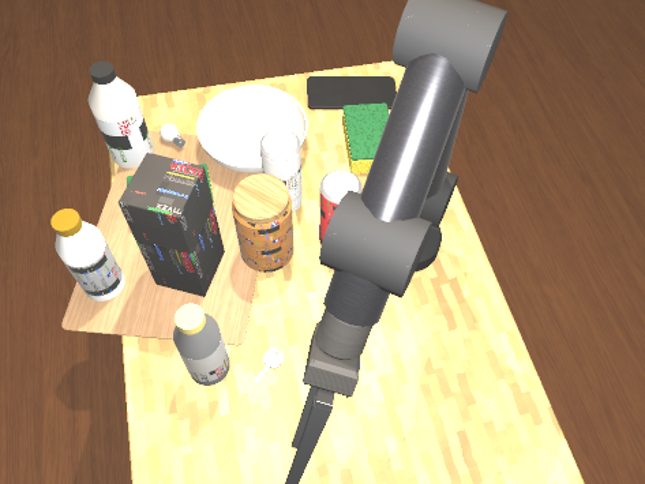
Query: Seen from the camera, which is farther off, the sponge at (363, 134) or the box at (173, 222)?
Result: The sponge.
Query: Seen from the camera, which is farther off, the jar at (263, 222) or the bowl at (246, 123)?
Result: The bowl.
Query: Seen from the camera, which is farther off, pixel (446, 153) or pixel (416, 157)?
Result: Pixel (446, 153).
